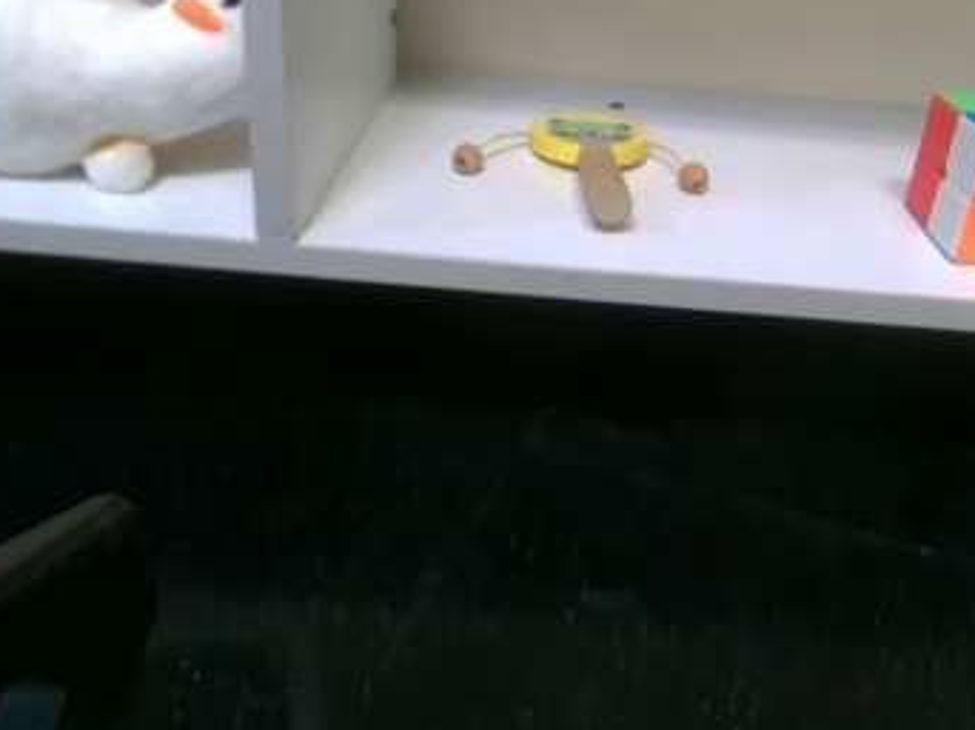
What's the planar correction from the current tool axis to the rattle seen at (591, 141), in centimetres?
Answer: left by 0.8 centimetres, down by 8.0 centimetres
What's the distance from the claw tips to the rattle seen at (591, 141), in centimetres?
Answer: 30.7 centimetres
